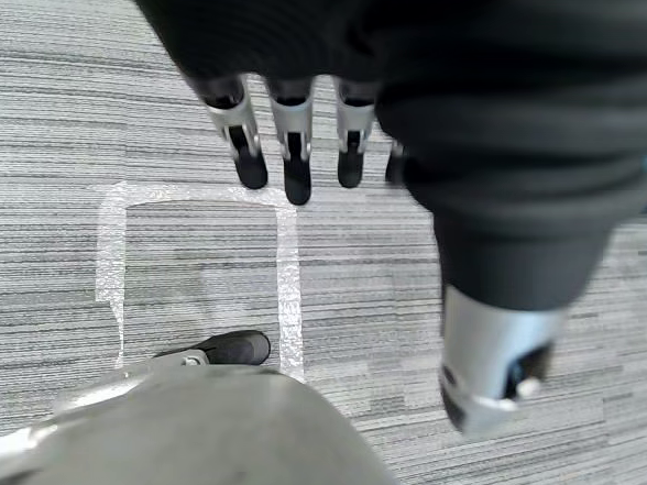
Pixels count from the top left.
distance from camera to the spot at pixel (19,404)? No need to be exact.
About 47 centimeters.
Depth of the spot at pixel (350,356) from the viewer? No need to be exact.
About 58 centimeters.
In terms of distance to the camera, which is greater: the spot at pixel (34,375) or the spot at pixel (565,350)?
The spot at pixel (565,350).
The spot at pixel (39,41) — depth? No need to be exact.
About 55 centimeters.
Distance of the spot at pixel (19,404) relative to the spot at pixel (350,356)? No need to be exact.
About 49 centimeters.
